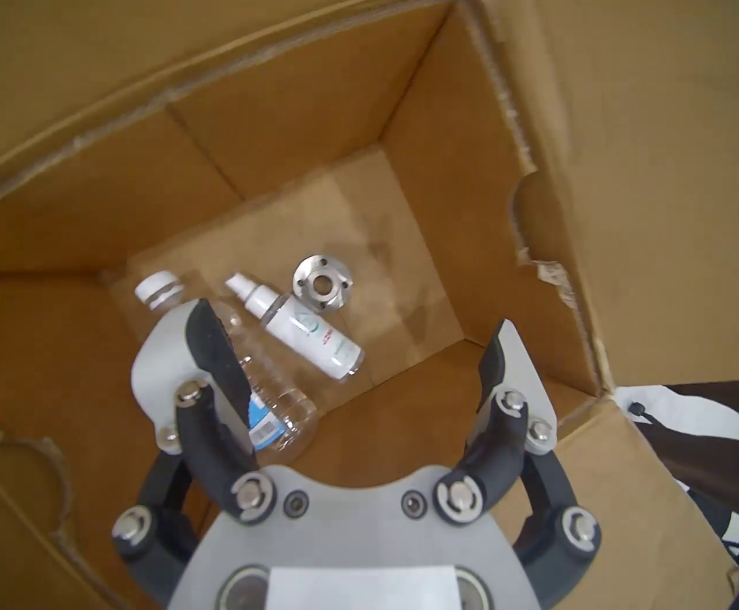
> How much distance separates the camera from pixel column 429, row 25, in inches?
5.5
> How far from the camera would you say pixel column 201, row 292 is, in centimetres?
24.7
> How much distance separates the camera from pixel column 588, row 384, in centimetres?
17.4
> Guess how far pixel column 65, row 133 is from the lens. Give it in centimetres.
9.6
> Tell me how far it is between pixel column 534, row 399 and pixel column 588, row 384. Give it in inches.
5.0
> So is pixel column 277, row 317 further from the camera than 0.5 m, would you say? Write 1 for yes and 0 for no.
0
